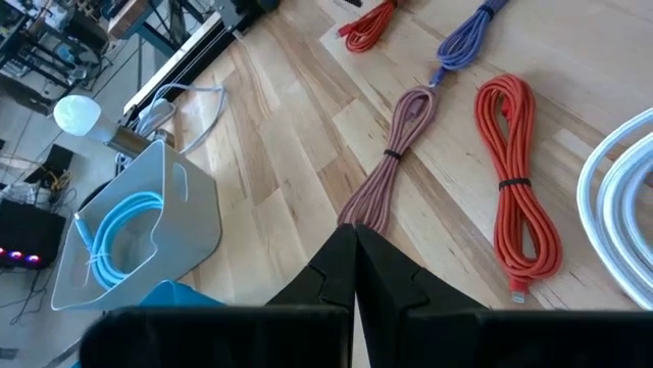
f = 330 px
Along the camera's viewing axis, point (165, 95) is 0.63 meters out.
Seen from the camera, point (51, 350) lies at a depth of 2.22 meters.
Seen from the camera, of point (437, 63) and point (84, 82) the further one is point (84, 82).
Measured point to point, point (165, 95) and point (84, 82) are 5.26 meters apart.
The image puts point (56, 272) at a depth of 2.72 meters.
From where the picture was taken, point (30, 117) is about 4.37 meters away.
